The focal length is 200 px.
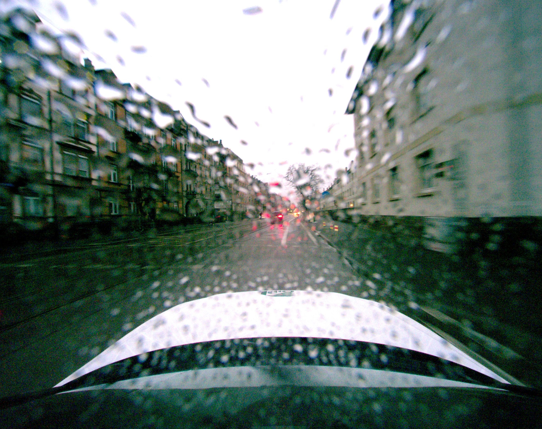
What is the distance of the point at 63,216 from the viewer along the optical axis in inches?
713

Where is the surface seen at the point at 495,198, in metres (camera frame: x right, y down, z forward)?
(6.00, -0.39, 5.50)

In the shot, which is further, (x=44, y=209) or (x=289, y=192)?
(x=289, y=192)

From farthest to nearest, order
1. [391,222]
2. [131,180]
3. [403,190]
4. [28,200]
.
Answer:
[131,180] > [28,200] > [391,222] > [403,190]

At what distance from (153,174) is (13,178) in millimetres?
9599

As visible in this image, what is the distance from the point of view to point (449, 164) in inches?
232

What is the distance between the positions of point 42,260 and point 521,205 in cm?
1584

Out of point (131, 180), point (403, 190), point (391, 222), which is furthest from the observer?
point (131, 180)

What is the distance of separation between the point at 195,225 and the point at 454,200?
29.2 m

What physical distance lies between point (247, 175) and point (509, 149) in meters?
76.1

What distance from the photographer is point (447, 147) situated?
6.48 m

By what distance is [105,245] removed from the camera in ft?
56.9

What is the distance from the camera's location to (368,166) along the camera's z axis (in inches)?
561

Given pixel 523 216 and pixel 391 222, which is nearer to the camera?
pixel 523 216

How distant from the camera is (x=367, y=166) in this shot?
14.7 metres

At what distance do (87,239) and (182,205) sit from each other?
69.0ft

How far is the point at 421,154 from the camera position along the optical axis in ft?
26.5

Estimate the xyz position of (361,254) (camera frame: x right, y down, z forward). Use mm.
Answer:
(3062, 1448, 7186)

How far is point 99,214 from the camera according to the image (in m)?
21.5

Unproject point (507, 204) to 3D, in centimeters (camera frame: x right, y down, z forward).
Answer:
(621, -23, 541)

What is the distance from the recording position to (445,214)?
21.9 ft

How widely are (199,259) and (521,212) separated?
30.1 feet
